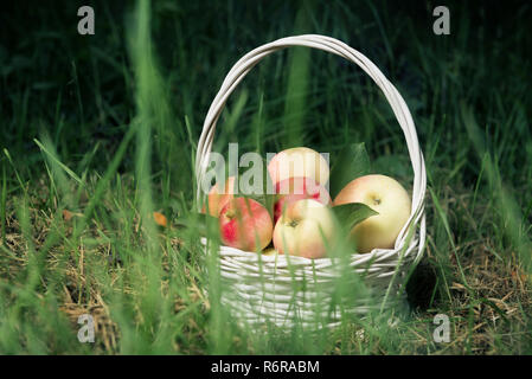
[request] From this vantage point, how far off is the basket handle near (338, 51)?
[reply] In this image, the depth of the basket handle near (338, 51) is roughly 852 millimetres.
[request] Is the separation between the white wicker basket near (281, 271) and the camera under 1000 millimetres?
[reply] yes
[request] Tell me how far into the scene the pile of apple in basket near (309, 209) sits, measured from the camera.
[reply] The estimated depth of the pile of apple in basket near (309, 209) from the camera is 837 millimetres.
